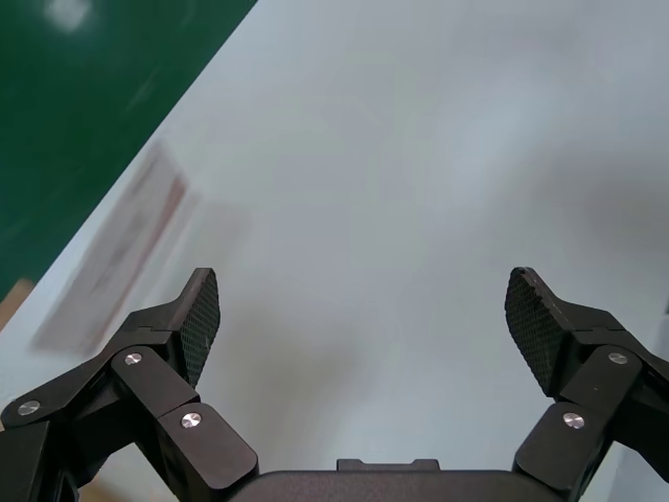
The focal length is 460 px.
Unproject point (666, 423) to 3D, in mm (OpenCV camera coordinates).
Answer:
(71, 37, 97)

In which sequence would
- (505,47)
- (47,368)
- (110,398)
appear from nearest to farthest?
(110,398) → (47,368) → (505,47)

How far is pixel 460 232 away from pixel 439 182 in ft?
0.201

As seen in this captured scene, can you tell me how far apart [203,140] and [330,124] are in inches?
5.51

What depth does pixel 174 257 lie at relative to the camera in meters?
0.448

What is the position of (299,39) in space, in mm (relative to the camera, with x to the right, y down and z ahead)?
(-41, -246, 528)

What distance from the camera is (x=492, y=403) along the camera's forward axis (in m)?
0.464

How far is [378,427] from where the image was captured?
0.442 metres

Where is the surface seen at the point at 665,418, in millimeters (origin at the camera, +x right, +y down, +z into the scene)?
(71, 36, 97)

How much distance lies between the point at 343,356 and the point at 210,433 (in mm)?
379

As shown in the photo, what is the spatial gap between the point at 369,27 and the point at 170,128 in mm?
265

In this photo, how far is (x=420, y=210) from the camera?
50.3 centimetres

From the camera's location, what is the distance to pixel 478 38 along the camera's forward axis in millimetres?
568

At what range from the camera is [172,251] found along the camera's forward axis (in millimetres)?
449

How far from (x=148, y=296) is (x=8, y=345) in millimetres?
128

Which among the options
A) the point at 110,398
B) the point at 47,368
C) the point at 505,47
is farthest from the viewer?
the point at 505,47

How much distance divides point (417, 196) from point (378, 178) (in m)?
0.047

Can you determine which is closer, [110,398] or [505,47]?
[110,398]

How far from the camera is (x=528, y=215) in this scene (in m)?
0.523

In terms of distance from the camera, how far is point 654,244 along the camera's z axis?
542mm

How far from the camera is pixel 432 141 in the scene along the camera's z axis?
0.526 m

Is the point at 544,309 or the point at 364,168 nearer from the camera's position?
the point at 544,309

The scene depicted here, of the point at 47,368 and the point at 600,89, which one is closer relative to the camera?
the point at 47,368
